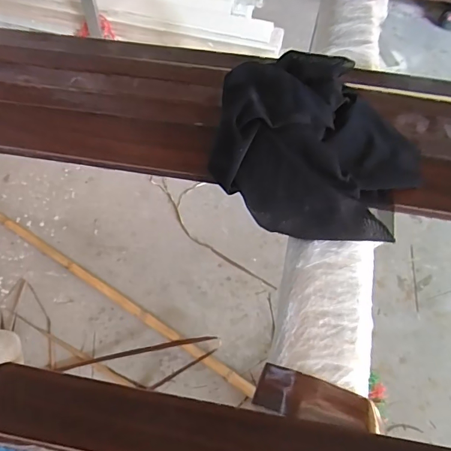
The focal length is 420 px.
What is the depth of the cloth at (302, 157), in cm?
30.8
